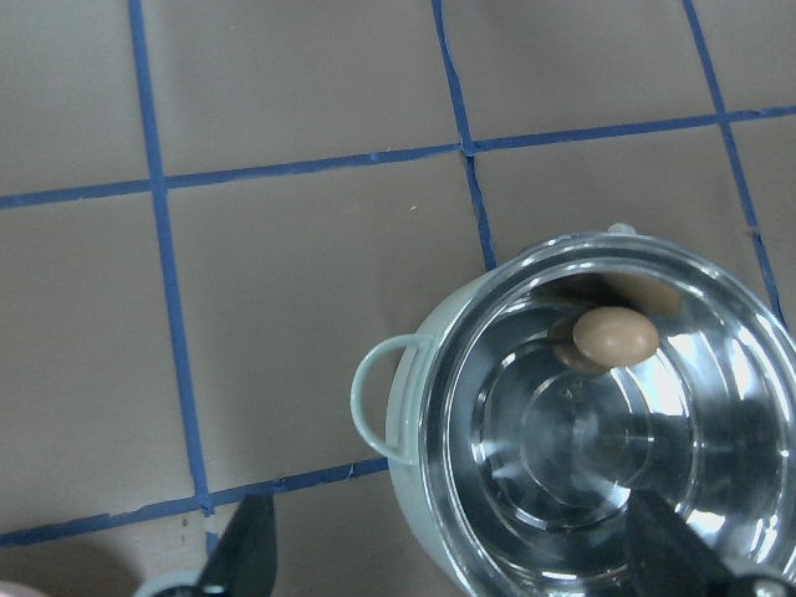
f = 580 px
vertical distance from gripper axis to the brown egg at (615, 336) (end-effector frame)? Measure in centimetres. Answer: up: 0.8 cm
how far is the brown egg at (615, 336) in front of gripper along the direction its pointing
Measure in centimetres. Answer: 23.7 cm
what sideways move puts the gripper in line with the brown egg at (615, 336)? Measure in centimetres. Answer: right: 13.4 cm
